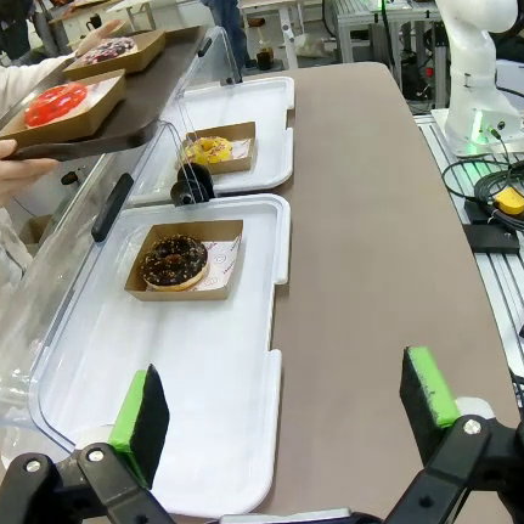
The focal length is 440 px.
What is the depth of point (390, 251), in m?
0.558
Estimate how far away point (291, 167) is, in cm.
70.3
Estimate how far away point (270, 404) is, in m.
0.408
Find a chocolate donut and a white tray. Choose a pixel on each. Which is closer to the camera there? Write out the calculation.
Chocolate donut: at (174, 264), depth ~ 57.5 cm
White tray: at (212, 355), depth ~ 48.7 cm
Compare the depths: 48.7 < 57.5
Answer: white tray
